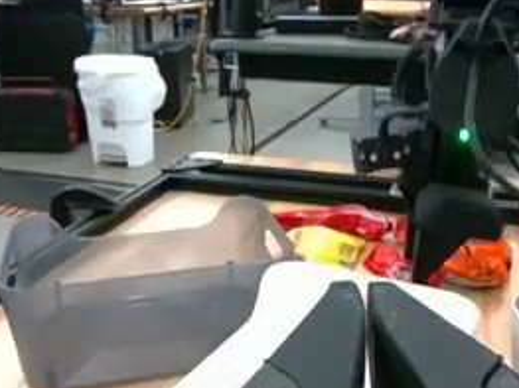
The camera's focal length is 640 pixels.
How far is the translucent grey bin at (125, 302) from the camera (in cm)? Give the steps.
Physical size: about 15.8 cm
Opposite edges: (5, 309), (258, 284)
Size in pixels = sqrt((258 - 5)^2 + (309 - 284)^2) = 254 px
Distance from the camera = focal length * physical size / size in pixels = 640 * 15.8 / 254 = 39.8 cm
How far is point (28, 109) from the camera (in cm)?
399.0
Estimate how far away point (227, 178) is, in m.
0.816
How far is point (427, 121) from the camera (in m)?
0.477
